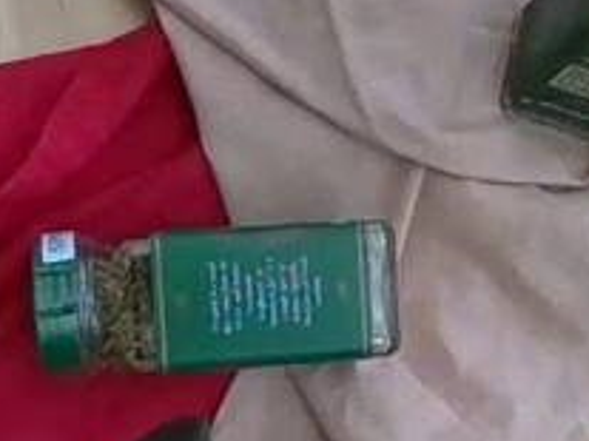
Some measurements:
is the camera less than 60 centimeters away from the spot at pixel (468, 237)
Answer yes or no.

Yes.

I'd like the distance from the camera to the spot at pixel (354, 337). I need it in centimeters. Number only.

28.3

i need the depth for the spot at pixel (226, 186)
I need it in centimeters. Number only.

31.3

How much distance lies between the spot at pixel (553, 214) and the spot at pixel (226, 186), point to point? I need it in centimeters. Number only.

11.5

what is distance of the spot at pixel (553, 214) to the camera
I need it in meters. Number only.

0.326

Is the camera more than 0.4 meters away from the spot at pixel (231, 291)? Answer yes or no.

No.

